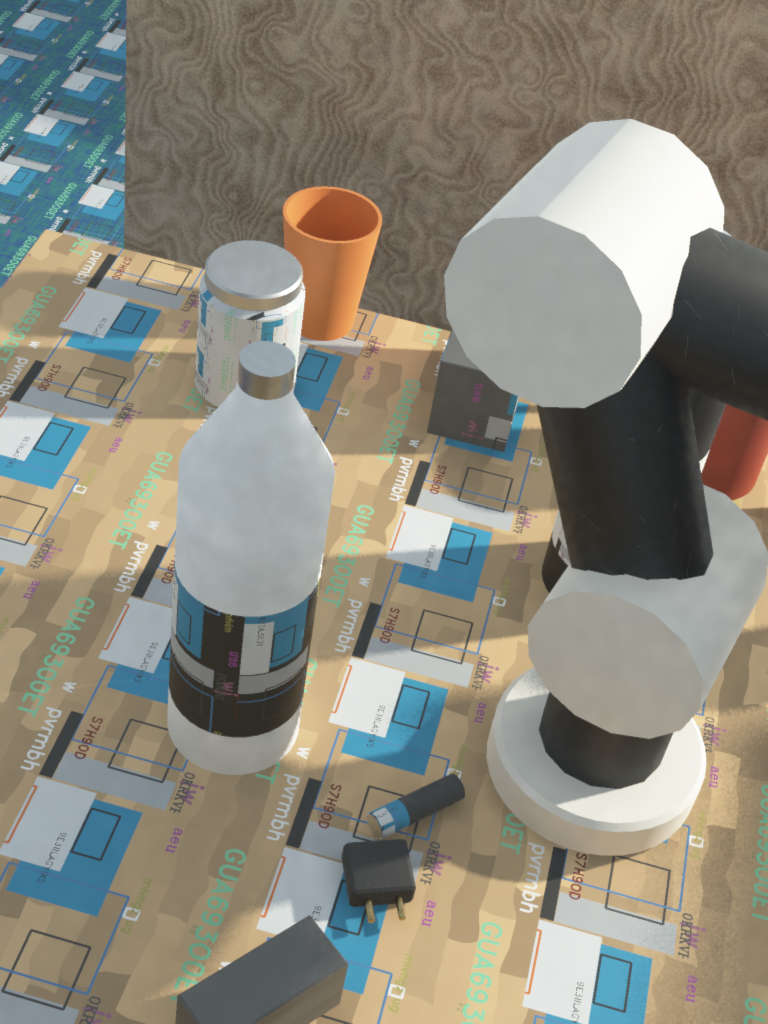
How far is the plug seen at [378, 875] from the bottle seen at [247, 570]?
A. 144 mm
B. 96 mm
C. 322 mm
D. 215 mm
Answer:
D. 215 mm
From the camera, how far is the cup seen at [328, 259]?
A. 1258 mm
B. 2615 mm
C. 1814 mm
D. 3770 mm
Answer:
A. 1258 mm
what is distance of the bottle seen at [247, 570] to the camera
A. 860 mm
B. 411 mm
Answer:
A. 860 mm
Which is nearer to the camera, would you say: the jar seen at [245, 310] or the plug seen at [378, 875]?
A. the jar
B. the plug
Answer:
B. the plug
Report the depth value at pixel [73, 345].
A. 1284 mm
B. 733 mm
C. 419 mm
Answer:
A. 1284 mm
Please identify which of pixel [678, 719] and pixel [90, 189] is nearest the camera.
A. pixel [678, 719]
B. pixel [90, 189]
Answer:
A. pixel [678, 719]
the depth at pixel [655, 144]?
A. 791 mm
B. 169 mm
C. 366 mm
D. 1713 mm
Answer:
A. 791 mm
